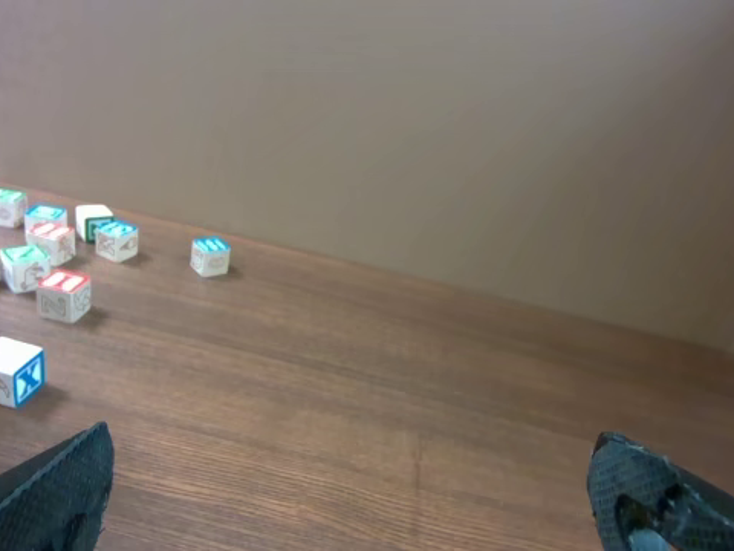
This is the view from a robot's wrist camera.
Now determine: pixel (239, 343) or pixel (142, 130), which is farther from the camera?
Pixel (142, 130).

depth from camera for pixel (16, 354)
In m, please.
0.308 m.

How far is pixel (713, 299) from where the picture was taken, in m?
0.657 m.

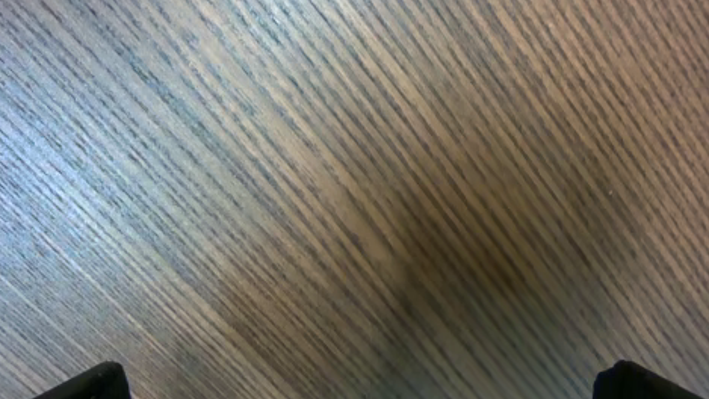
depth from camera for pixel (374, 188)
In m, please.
0.113 m.

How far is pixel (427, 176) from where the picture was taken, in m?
0.111 m.

